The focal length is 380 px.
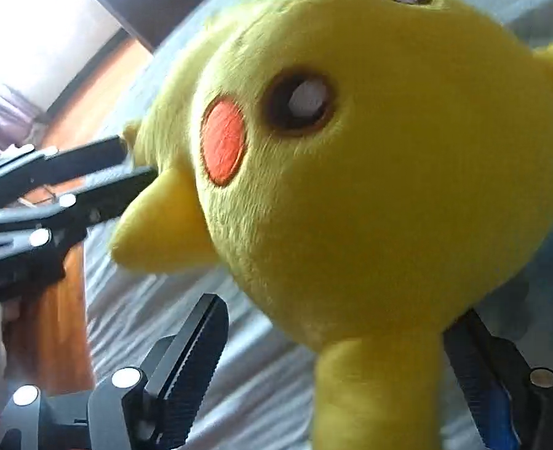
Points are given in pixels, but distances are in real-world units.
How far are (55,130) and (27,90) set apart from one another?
0.673 meters

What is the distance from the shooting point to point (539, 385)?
2.43 inches

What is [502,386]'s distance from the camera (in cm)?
6.5

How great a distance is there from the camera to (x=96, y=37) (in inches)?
121.16

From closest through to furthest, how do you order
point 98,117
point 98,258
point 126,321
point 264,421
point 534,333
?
point 534,333, point 264,421, point 126,321, point 98,258, point 98,117

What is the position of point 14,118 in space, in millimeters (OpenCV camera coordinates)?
(-2880, -1050, 3252)

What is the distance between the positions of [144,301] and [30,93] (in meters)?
4.223

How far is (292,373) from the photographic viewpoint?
0.195m

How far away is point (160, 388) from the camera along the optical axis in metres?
0.078

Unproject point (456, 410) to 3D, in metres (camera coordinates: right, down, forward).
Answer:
(0.078, 0.086, 0.144)

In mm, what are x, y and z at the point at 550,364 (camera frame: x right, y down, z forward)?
(117, 65, 127)

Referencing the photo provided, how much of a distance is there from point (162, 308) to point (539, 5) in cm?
36.9

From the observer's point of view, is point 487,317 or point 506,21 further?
point 506,21

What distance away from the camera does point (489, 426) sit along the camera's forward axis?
0.223 feet

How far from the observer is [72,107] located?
322.9cm

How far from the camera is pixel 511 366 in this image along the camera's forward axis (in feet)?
0.229

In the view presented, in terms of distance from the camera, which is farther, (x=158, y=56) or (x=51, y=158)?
(x=158, y=56)

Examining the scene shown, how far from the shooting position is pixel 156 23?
1472 millimetres

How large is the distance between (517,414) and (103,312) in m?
0.327

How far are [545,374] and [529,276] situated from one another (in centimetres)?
10.3

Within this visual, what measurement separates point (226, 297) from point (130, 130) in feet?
0.393

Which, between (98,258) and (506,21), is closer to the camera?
(506,21)

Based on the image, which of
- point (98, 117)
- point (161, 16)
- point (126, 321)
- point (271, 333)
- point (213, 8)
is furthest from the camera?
point (98, 117)
